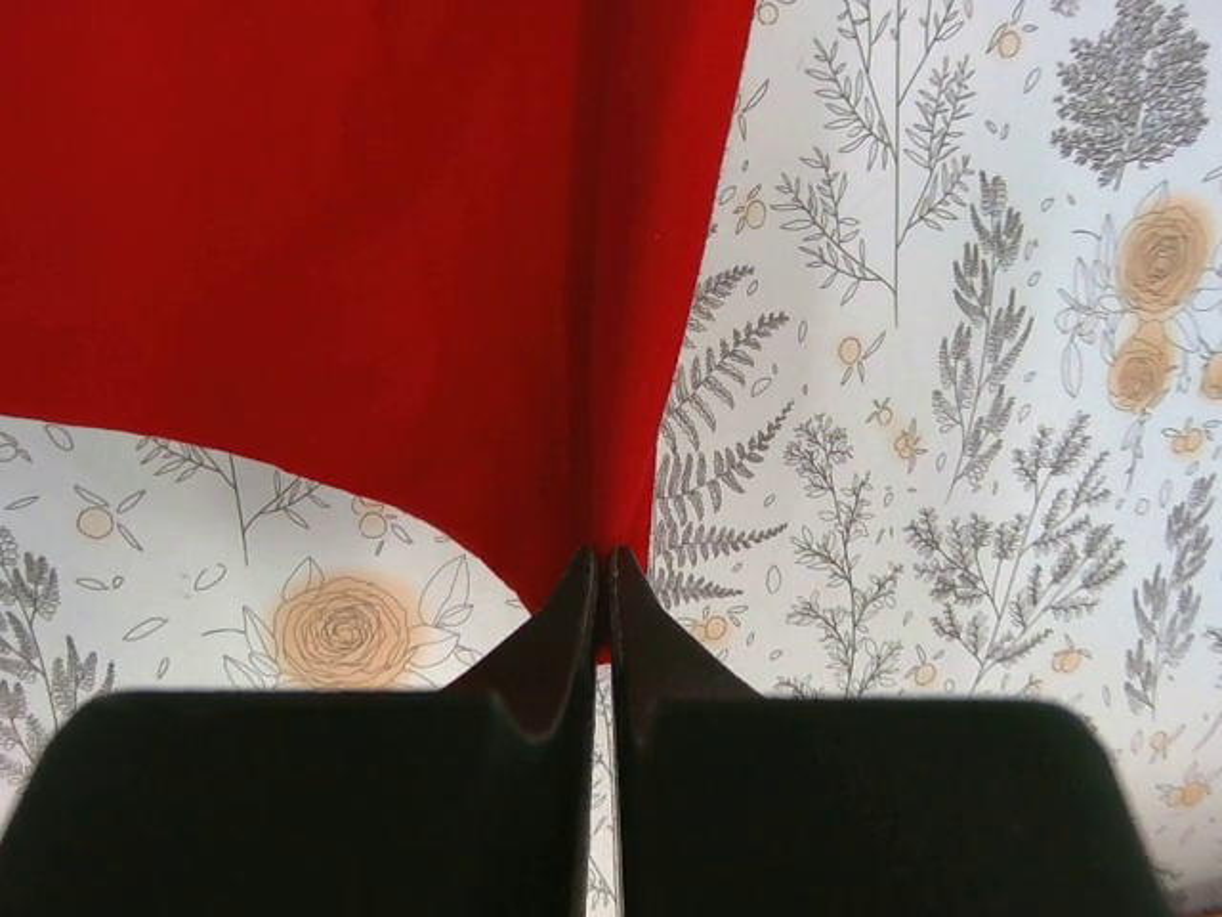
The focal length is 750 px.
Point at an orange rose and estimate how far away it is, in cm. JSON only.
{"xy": [1138, 381], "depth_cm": 28.0}
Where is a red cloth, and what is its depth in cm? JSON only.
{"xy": [371, 247], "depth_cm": 18.1}
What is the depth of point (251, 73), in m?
0.165
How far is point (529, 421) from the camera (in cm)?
19.1
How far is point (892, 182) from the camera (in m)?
0.239
